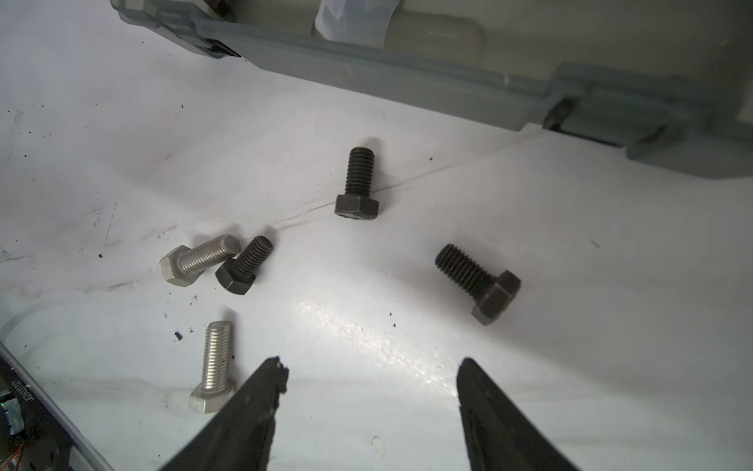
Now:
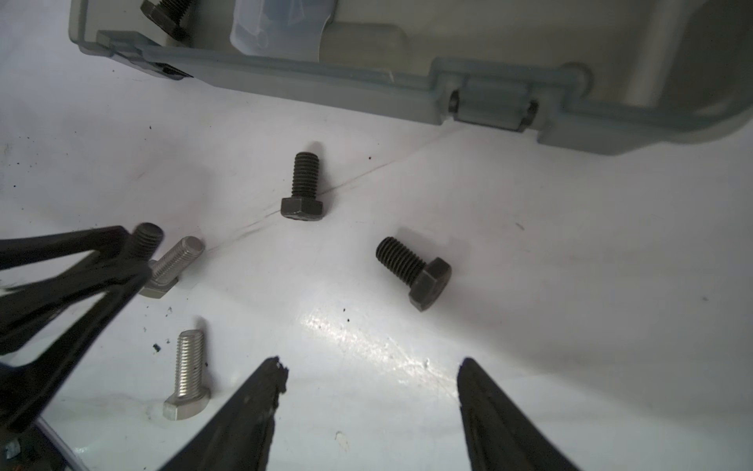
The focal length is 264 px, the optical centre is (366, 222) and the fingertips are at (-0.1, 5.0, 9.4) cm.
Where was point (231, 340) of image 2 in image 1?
[262, 335]
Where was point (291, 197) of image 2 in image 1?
[345, 195]
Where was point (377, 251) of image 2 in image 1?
[438, 259]
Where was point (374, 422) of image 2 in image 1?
[416, 431]
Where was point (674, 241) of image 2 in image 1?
out of view
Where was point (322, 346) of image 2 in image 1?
[363, 349]
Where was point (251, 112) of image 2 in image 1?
[298, 99]
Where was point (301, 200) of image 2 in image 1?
[360, 199]
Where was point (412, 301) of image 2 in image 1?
[477, 314]
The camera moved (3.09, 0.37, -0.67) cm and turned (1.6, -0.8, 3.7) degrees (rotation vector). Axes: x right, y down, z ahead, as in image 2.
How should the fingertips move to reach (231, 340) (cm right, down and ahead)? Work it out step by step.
Same point in image 1: (262, 335)
Lens distortion: small
With the camera's turn undone = (262, 335) rotated by (-1.6, 0.8, -3.7) degrees = (273, 350)
Parallax in x = 273 - 231 = 42 px
Pixels from centre = 273 - 366 = -93 px
Depth = (focal length * move right - pixels from centre * move ahead) / parallax = (264 * 3.09 - (-93) * (-0.67)) / 42 = (815.76 - 62.31) / 42 = 753.45 / 42 = 17.9 cm
Right of the camera ≈ -9.2 cm
Down from the camera ≈ 7.6 cm
From the fingertips = (right, down, depth) - fingertips = (-9.2, 7.6, 17.9) - (-0.1, 5.0, 9.4) = (-9.1, 2.6, 8.5) cm
Between the fingers? no
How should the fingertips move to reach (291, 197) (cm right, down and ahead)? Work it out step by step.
Same point in image 1: (345, 195)
Lens distortion: small
With the camera's turn undone = (345, 195) rotated by (-1.6, 0.8, -3.7) degrees = (347, 204)
Parallax in x = 347 - 291 = 56 px
Pixels from centre = 347 - 366 = -19 px
Depth = (focal length * move right - pixels from centre * move ahead) / parallax = (264 * 3.09 - (-19) * (-0.67)) / 56 = (815.76 - 12.73) / 56 = 803.03 / 56 = 14.3 cm
Right of the camera ≈ -4.1 cm
Down from the camera ≈ -1.2 cm
From the fingertips = (right, down, depth) - fingertips = (-4.1, -1.2, 14.3) - (-0.1, 5.0, 9.4) = (-4.0, -6.2, 4.9) cm
Between the fingers? no
